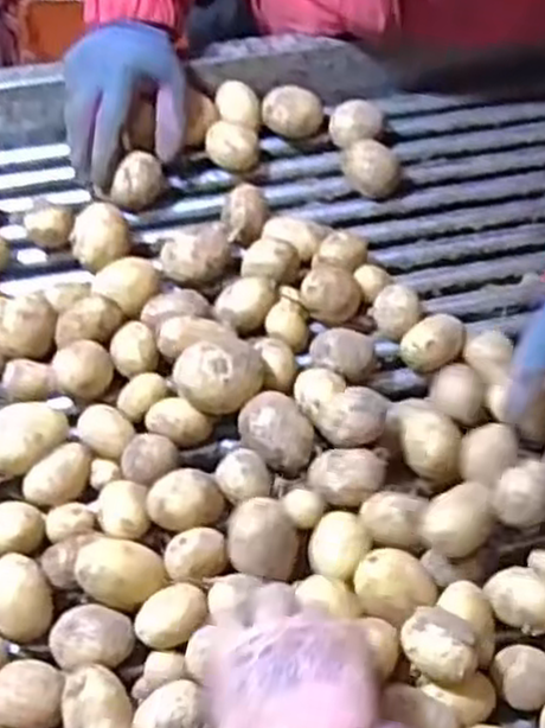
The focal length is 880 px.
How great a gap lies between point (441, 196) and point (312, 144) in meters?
0.127

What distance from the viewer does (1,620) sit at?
55.2 cm

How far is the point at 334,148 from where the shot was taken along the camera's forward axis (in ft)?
2.684

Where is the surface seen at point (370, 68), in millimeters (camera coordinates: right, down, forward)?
(94, -269, 853)

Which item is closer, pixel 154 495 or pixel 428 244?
pixel 154 495

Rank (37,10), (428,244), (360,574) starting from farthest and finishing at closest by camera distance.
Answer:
(37,10)
(428,244)
(360,574)

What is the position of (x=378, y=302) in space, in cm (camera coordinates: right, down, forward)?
(8.3, -4.6, 68.4)

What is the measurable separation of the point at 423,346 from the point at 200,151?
291 millimetres

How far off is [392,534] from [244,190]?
325 mm

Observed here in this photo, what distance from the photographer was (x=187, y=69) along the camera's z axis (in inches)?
32.06

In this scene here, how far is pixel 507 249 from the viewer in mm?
751

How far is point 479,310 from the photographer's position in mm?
707

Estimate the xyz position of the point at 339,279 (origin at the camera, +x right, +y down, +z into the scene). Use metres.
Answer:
(0.052, -0.062, 0.681)

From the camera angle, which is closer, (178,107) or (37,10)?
(178,107)

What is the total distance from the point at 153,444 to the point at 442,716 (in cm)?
27.3

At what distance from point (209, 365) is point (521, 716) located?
311 millimetres

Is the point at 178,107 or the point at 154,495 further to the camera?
the point at 178,107

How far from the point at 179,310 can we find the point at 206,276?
4.9cm

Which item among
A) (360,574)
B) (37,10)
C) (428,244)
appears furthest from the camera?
(37,10)

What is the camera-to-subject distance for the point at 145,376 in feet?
2.169

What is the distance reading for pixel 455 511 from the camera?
0.539 m

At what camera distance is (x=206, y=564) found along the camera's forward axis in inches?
22.10

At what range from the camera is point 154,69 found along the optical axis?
2.539 ft
